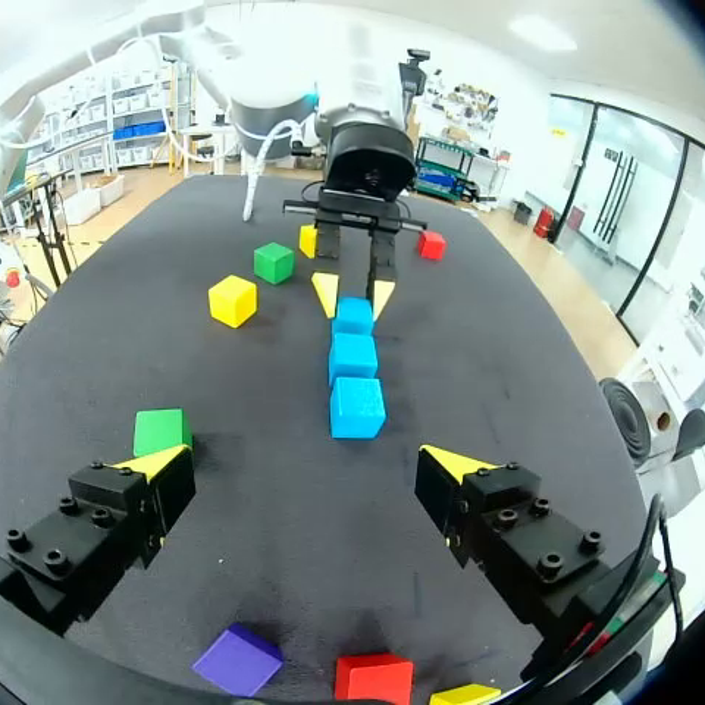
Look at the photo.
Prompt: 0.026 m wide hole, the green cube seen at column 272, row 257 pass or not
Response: No.

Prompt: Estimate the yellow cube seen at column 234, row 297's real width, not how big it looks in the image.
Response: Roughly 0.041 m.

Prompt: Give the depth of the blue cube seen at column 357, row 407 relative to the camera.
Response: Roughly 0.186 m.

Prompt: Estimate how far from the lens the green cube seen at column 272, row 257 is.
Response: Roughly 0.302 m.

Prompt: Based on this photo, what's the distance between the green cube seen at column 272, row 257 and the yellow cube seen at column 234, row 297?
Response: Roughly 0.076 m.

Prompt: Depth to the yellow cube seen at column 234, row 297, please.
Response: Roughly 0.248 m.

